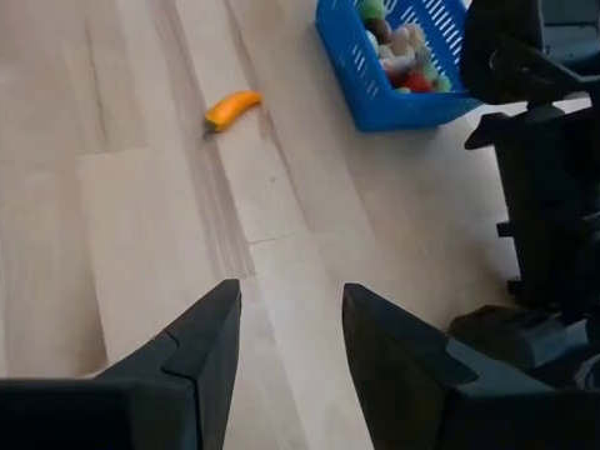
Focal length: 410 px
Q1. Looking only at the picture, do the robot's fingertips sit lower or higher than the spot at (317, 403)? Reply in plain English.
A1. In the picture, the robot's fingertips appear higher than the spot at (317, 403).

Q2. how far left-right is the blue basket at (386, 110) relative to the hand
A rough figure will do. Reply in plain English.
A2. 8 cm to the right.

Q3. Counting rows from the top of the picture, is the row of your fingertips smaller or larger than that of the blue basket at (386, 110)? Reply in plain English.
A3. The row number is larger for the fingertips.

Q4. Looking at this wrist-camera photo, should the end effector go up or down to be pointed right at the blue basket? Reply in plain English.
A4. Move the hand up.

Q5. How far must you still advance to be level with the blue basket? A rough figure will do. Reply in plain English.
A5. Approximately 21 cm.

